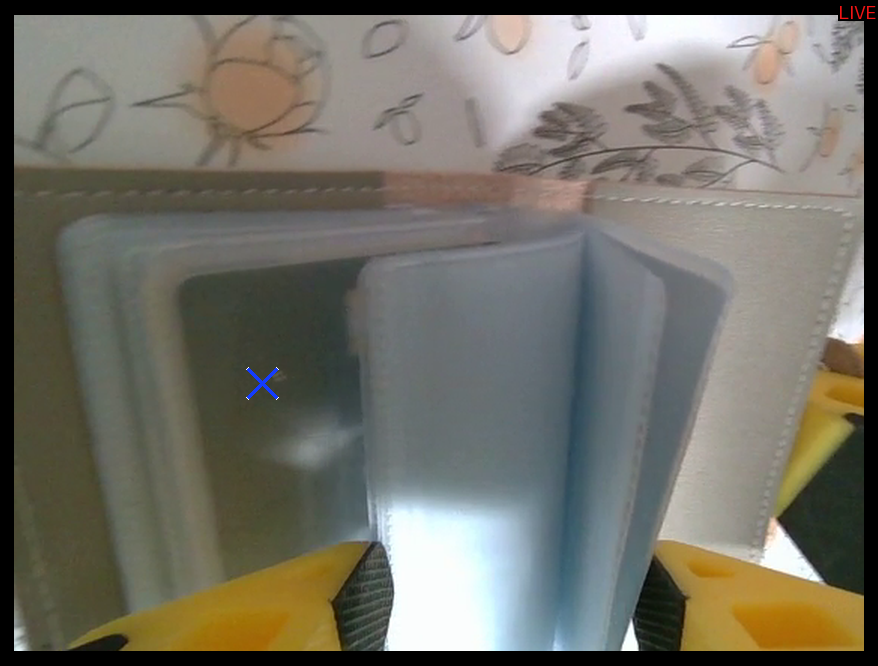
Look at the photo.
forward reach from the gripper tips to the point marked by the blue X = 0.6 inches
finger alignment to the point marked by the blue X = left: 1.6 inches; up: 1.0 inches
